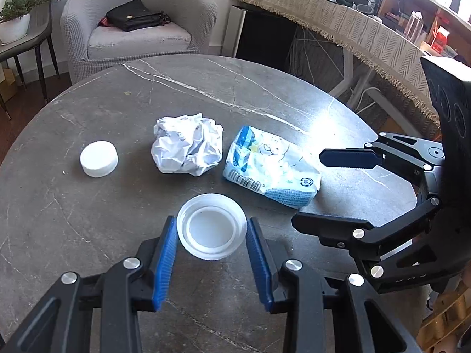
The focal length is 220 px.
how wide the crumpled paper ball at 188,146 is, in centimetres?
5.0 cm.

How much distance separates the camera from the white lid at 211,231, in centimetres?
12.5 cm.

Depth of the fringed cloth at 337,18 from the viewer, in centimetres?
64.0 cm.

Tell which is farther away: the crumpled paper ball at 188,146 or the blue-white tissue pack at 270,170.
The blue-white tissue pack.

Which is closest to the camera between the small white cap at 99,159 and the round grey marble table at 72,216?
The round grey marble table.

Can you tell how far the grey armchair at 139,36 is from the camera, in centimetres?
80.4 cm.

